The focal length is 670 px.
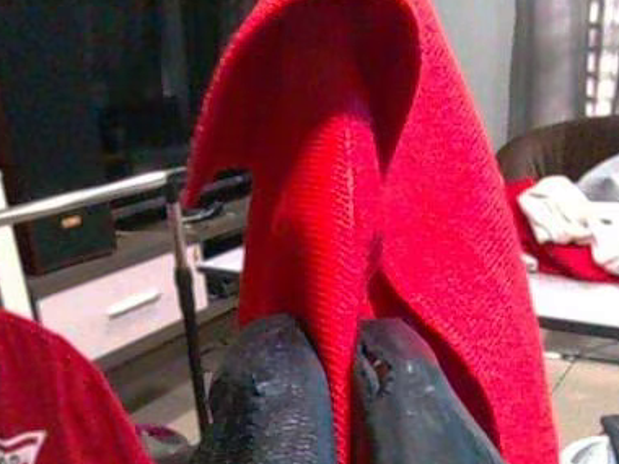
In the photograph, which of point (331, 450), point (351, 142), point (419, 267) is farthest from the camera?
point (419, 267)

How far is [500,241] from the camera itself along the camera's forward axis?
0.117 metres

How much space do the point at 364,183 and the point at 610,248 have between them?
96.0 centimetres

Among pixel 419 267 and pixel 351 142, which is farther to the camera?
pixel 419 267

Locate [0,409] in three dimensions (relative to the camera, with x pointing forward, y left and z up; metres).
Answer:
(0.781, 0.383, -0.219)

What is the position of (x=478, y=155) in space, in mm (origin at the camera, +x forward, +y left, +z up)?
(120, -30, 13)

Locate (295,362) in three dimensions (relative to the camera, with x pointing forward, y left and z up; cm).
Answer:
(7.0, 0.1, -1.4)

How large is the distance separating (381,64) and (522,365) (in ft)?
0.189

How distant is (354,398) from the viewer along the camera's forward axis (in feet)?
0.241

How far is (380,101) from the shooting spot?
10.1 centimetres

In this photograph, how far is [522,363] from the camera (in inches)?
4.57

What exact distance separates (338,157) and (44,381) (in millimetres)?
793

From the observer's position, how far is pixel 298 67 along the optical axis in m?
0.094

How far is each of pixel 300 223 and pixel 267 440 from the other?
0.106 ft

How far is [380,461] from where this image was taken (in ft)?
0.206

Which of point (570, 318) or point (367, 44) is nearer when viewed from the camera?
point (367, 44)

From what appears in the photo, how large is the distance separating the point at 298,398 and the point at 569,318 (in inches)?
34.11

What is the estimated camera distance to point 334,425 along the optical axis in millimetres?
72

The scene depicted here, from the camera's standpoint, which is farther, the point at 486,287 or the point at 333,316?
the point at 486,287

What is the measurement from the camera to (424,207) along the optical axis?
4.58 inches

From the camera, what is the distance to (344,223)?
81 mm

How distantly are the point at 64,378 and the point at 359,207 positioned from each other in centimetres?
78.5

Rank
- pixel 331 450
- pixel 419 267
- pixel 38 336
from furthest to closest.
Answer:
pixel 38 336
pixel 419 267
pixel 331 450
